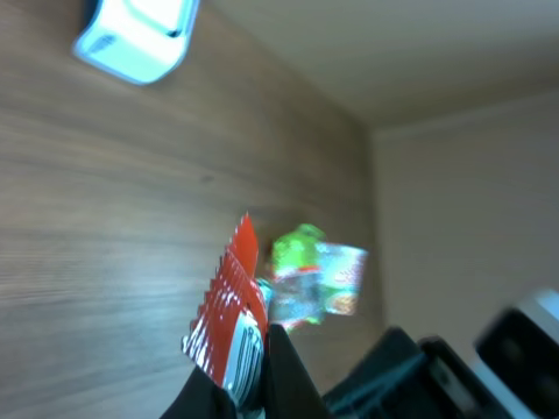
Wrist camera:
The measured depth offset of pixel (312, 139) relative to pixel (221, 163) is 23.4cm.
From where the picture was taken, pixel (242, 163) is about 54.0cm away.
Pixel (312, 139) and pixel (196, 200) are 34.9cm apart.
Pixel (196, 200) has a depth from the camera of 45.1cm.
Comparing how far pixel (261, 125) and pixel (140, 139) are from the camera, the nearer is pixel (140, 139).
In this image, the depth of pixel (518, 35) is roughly 65.3cm.
